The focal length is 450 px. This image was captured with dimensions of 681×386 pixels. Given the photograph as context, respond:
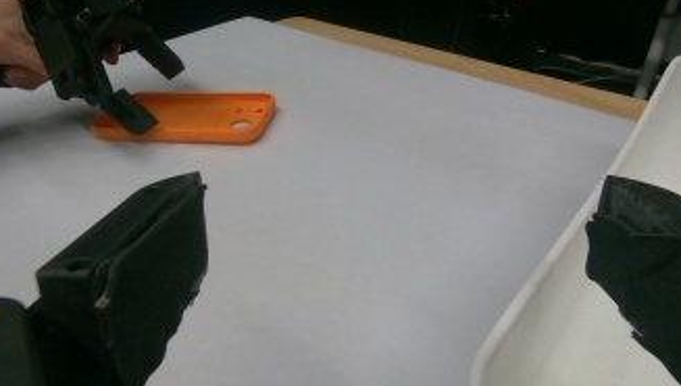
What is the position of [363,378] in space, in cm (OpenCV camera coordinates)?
(1.0, 8.3, 20.7)

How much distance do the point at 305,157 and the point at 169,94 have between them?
0.555ft

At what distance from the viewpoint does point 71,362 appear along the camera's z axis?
0.212 ft

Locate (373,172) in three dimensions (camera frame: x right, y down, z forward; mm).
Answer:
(25, -16, 336)

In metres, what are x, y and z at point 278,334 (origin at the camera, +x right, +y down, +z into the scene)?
(-0.031, 0.070, 0.228)

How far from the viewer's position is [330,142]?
0.37 metres

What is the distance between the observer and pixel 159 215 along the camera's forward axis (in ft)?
0.25

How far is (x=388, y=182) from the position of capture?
1.069ft

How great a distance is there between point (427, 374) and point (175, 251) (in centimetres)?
16.2

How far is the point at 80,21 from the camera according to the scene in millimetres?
335

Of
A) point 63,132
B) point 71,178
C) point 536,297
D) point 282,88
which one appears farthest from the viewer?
point 282,88

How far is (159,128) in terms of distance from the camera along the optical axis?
0.40 m

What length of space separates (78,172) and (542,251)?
0.34 meters

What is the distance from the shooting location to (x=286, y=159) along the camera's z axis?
35.5 cm

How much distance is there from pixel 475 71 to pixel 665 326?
499mm

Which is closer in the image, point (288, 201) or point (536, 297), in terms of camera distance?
point (536, 297)

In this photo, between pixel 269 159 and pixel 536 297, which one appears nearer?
pixel 536 297

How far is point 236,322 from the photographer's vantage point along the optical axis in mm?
236

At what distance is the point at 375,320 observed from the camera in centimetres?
23.2

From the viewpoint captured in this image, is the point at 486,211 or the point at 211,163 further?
the point at 211,163

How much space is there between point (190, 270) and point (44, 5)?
33.9cm

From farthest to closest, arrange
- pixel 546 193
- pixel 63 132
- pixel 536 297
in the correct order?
pixel 63 132 > pixel 546 193 > pixel 536 297

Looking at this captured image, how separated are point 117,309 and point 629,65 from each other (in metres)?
2.33
